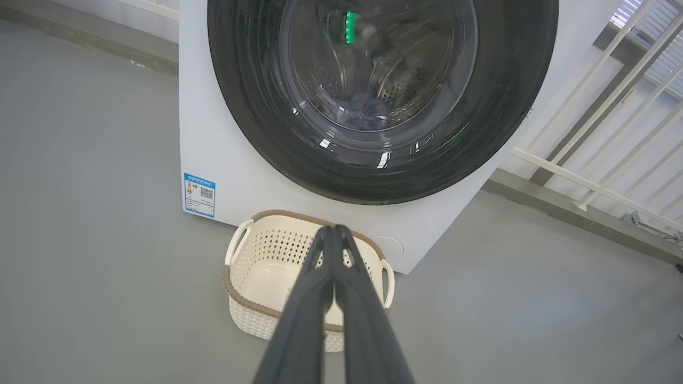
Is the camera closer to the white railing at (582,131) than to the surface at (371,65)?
no
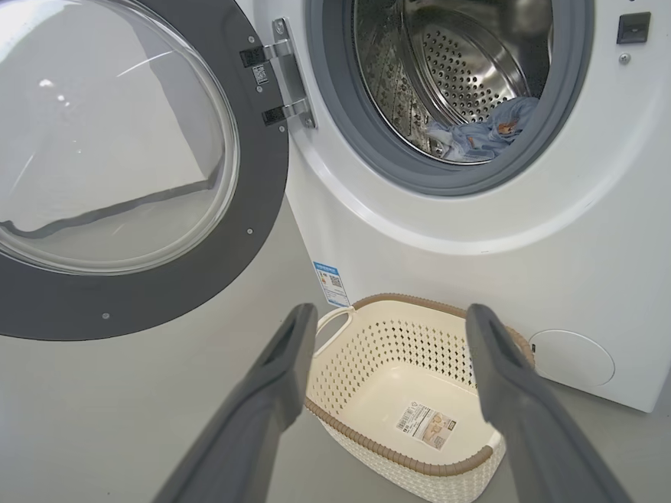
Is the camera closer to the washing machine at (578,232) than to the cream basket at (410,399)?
yes
